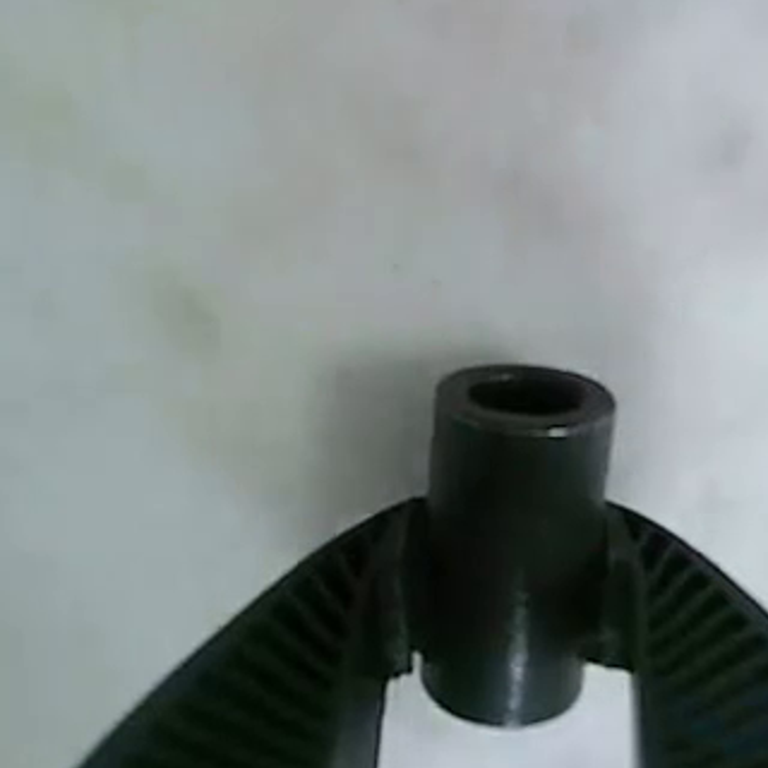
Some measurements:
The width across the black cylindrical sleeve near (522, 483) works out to 1.9 cm.
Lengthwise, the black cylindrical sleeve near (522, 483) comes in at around 3.9 cm.
